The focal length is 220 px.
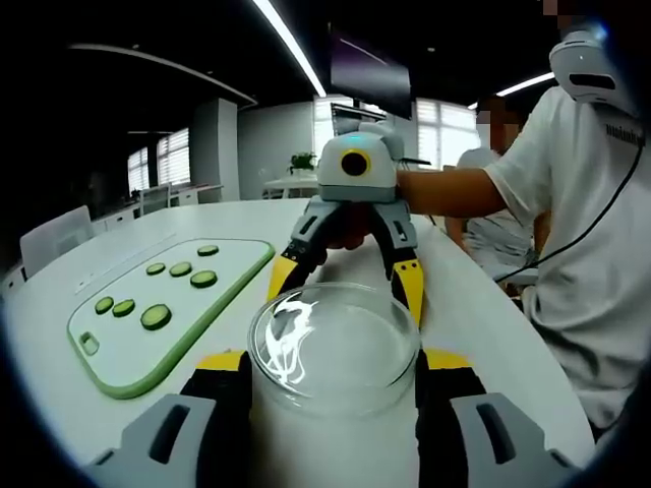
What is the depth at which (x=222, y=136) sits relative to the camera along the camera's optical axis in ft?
11.27

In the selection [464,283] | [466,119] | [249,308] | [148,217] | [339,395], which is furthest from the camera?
[466,119]

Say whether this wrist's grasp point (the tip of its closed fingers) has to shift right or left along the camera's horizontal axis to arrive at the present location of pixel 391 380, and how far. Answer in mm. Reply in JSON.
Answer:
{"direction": "right", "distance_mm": 34}

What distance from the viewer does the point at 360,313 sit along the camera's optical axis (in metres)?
0.15

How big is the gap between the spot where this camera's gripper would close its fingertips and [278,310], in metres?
0.04

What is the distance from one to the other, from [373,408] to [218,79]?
13.568ft

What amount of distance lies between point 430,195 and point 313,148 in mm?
4616

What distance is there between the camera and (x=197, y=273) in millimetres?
202

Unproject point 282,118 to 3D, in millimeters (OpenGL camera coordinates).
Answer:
(-1131, 2957, -4198)

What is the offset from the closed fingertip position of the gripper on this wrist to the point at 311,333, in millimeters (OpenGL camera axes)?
(-10, -5, -6)

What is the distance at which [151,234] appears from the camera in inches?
16.06

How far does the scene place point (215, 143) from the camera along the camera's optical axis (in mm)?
3364

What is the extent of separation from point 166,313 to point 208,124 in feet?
15.16

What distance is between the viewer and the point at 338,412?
0.08 m

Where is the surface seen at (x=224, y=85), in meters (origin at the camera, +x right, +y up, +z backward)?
(-1.863, 2.806, -2.588)

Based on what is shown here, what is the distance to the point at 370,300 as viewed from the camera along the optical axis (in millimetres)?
149

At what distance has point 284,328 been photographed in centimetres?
12.9

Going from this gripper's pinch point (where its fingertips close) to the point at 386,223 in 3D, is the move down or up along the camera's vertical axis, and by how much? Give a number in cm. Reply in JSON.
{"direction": "up", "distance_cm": 7.3}

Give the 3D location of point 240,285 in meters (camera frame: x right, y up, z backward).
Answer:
(-0.091, -0.037, -0.199)

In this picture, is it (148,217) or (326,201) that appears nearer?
(326,201)

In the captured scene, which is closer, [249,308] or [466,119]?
[249,308]

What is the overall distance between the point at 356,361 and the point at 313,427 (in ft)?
0.15

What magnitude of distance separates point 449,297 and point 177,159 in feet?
19.04

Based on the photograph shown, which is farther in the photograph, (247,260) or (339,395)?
(247,260)

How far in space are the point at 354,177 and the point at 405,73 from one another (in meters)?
1.20

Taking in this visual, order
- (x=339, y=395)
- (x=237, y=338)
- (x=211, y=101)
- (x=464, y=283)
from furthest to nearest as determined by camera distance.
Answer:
1. (x=211, y=101)
2. (x=464, y=283)
3. (x=237, y=338)
4. (x=339, y=395)

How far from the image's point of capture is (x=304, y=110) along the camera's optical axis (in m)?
4.09
